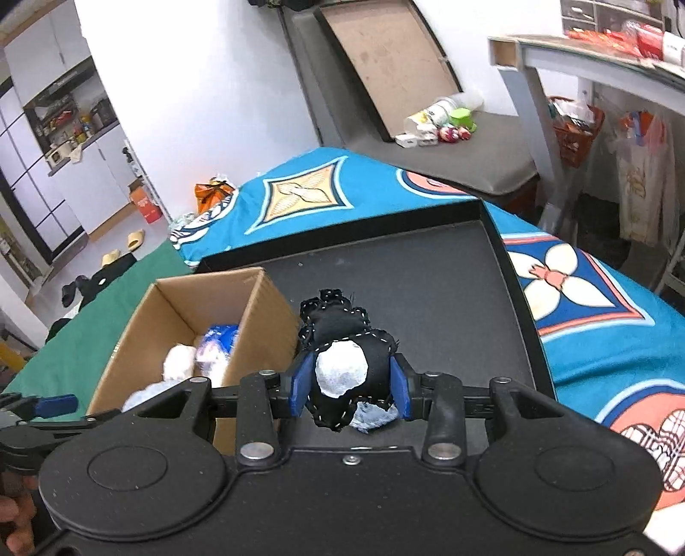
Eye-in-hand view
Prompt: How far from the camera would you say the blue patterned cloth at pixel (x=590, y=325) is?
(A) 24.6 cm
(B) 52.8 cm
Response: (A) 24.6 cm

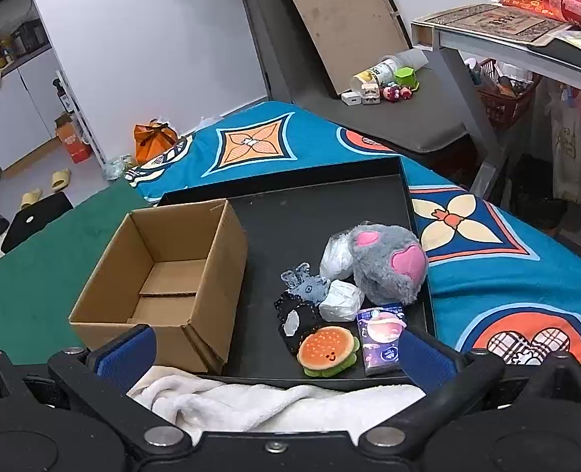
Prompt: How far from the camera would you say the black tray at pixel (x=315, y=217) is?
(A) 25.1 cm
(B) 54.0 cm
(C) 11.6 cm
Response: (B) 54.0 cm

